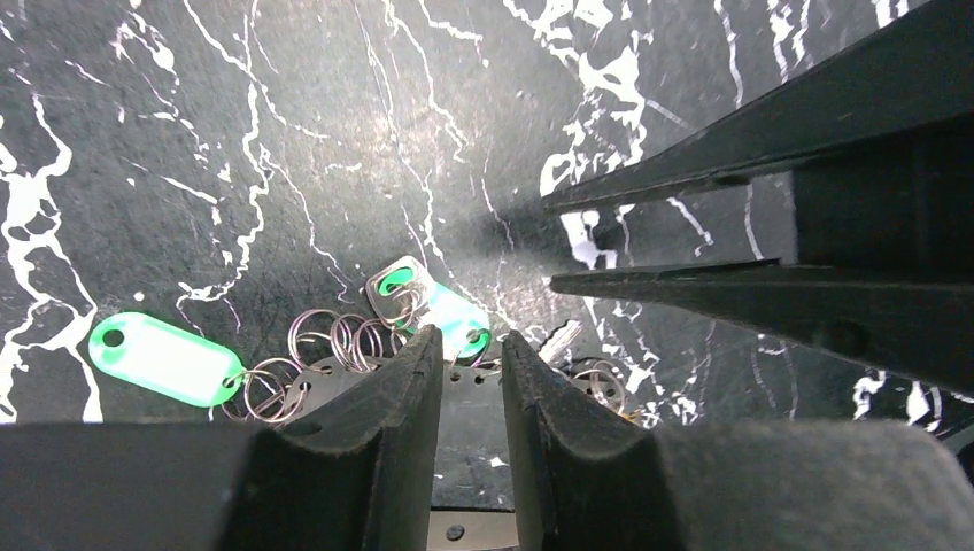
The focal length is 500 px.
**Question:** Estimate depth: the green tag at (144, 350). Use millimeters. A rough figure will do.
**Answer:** 167 mm.

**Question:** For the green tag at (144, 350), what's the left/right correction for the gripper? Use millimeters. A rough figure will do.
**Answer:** 111 mm left.

